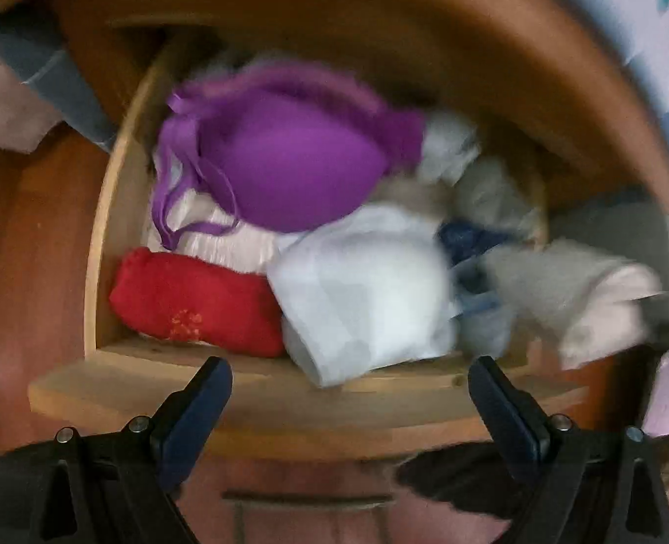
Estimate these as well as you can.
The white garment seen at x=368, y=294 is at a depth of 0.184 m.
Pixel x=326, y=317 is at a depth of 0.175 m.
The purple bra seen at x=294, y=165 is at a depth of 0.160 m.
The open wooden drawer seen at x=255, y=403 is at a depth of 0.142 m.
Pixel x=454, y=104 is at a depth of 0.261 m.
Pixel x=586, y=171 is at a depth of 0.190 m.
